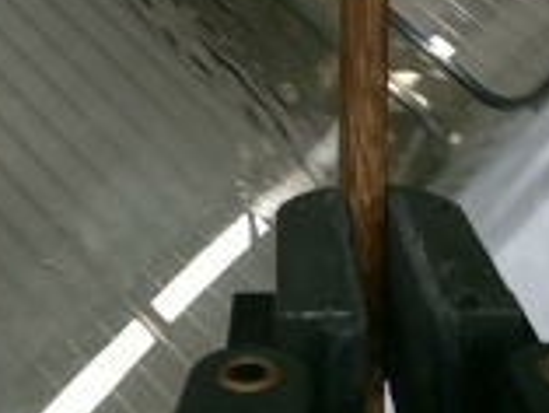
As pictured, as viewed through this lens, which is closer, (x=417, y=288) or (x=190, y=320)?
(x=417, y=288)

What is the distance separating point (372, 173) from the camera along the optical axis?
8.9 cm

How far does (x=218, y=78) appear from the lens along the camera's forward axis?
25.8 cm

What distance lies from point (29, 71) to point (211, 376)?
21.1cm

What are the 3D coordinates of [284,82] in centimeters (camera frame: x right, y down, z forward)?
(0.4, -4.2, 25.9)

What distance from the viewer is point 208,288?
23.4 cm

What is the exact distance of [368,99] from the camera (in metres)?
0.087

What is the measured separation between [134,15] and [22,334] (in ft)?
0.375

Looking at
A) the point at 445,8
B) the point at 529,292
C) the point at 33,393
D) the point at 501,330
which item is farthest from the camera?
the point at 445,8

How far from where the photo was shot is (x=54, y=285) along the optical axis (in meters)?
0.232

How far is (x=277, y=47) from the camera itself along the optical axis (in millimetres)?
264

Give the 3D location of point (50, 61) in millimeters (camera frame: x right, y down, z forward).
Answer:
(-75, -49, 258)

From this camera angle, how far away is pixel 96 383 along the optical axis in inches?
8.74

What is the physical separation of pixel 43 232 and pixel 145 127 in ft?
0.154

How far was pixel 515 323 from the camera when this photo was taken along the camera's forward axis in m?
0.072

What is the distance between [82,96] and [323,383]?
20.1 centimetres

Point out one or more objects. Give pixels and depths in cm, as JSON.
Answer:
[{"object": "brown chopstick", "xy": [365, 5], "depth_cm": 8.5}]

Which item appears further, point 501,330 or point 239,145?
point 239,145
